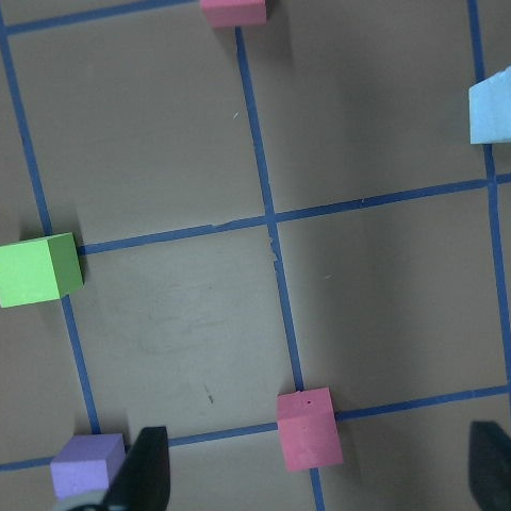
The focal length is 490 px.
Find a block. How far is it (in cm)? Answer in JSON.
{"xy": [34, 270], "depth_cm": 46.5}
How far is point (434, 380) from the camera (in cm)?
54.1
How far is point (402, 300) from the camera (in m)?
0.53
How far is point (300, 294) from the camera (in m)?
0.53
